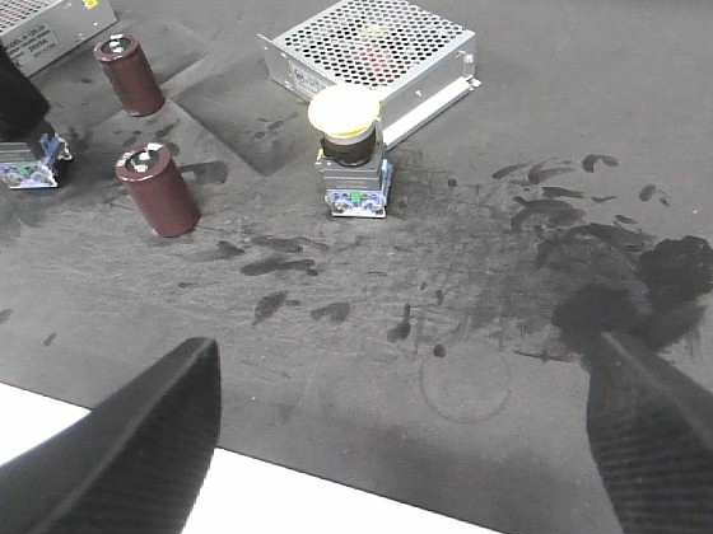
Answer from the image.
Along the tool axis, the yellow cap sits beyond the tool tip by nine inches.
